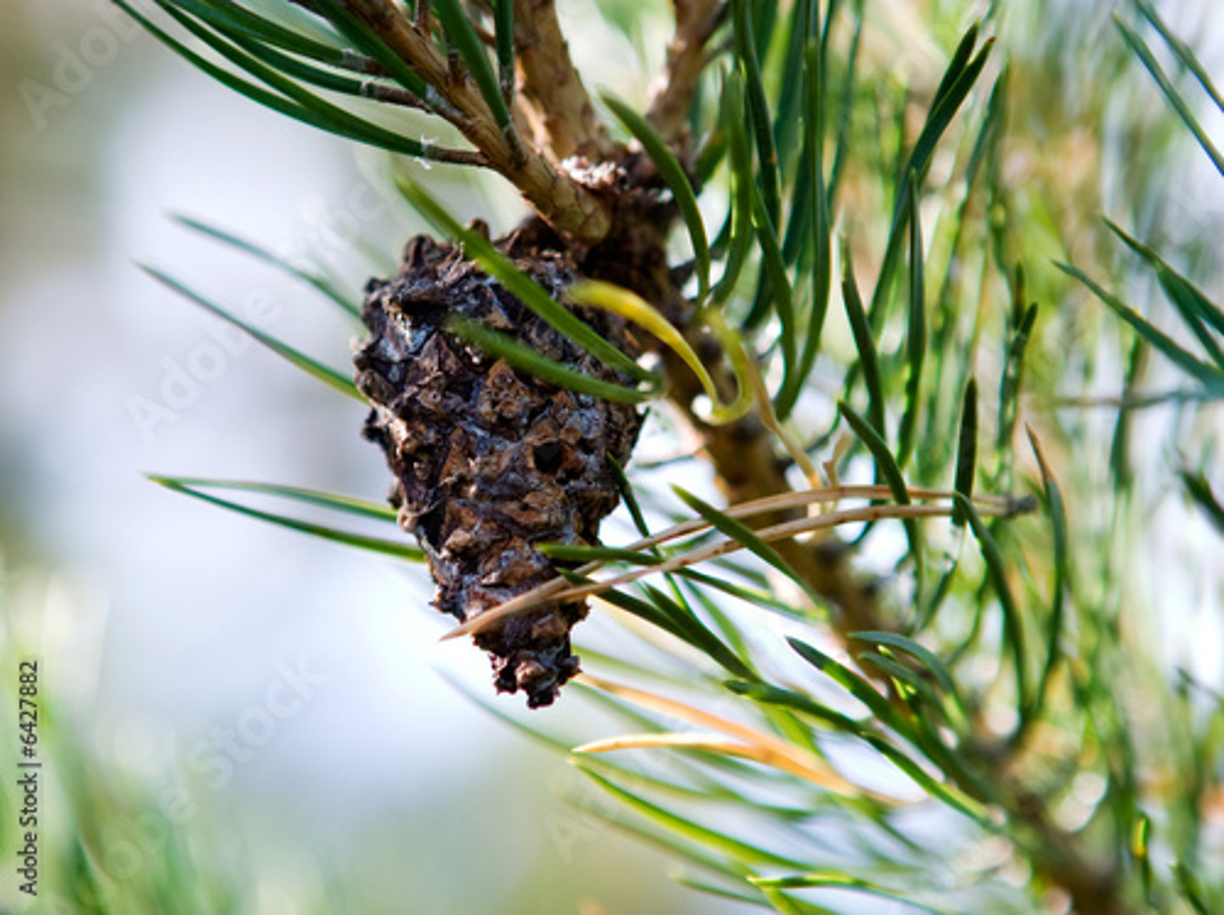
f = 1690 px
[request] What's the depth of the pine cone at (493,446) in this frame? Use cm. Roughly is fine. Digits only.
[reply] 16
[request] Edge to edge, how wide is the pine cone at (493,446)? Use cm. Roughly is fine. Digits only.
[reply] 2
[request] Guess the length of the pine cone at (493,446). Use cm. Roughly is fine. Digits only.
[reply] 4
